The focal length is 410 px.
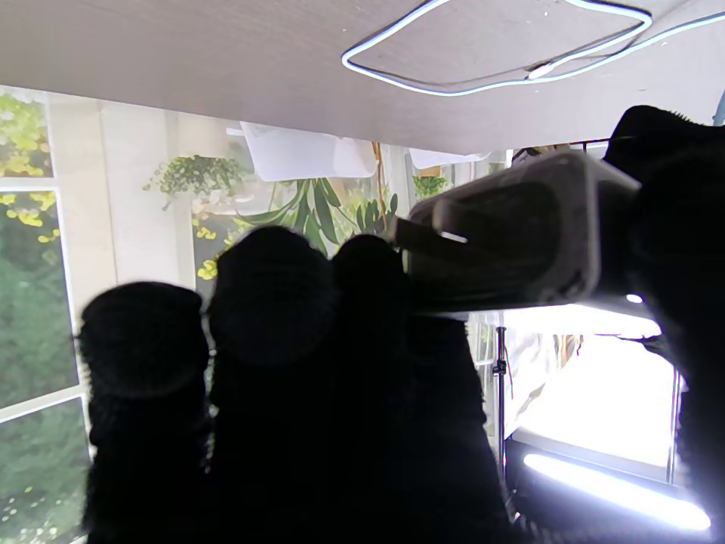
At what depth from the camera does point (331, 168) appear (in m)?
0.65

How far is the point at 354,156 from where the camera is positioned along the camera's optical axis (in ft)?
2.31

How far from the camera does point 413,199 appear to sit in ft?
3.02

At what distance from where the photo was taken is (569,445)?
2.53 meters

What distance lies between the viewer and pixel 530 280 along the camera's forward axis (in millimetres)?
81

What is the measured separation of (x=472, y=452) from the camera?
100 mm

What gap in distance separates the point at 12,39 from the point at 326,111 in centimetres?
29.9

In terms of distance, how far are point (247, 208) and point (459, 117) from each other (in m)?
0.30

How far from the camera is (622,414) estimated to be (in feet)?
8.50

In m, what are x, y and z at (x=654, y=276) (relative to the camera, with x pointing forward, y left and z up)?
(0.067, -0.044, -0.001)

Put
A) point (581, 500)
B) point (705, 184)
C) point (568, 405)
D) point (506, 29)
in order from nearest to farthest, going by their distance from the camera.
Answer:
1. point (705, 184)
2. point (506, 29)
3. point (581, 500)
4. point (568, 405)

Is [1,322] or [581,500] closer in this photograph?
[1,322]

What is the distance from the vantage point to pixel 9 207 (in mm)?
320

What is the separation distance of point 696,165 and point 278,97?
1.268ft

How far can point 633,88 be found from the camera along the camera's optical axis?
16.68 inches

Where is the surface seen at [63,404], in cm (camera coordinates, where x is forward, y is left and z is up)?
(37.7, 29.3, -13.0)

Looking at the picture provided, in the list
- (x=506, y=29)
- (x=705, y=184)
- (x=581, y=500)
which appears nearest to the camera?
(x=705, y=184)

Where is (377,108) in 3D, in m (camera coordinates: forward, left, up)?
(0.468, -0.016, 0.185)

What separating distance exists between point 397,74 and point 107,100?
270 millimetres

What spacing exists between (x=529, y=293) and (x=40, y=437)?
1.536ft

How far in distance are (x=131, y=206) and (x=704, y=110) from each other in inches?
27.28

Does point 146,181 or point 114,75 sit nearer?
point 114,75
